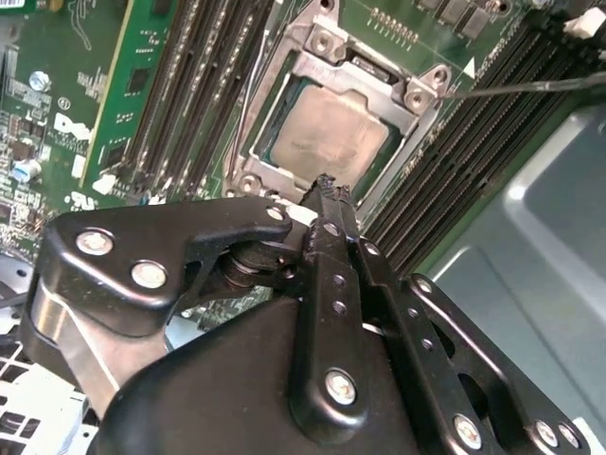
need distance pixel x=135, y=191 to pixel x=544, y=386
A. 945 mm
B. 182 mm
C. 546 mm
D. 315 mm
B.
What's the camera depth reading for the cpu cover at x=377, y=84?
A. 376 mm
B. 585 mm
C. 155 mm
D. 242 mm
C.
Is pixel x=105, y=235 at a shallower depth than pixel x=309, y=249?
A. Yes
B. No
A.
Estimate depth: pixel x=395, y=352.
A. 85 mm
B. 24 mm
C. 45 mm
A.
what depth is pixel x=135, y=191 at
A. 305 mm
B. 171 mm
B.
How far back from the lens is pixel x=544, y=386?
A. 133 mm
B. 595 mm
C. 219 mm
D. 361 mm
A.
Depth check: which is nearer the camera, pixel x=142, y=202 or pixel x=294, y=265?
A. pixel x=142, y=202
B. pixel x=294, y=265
B.
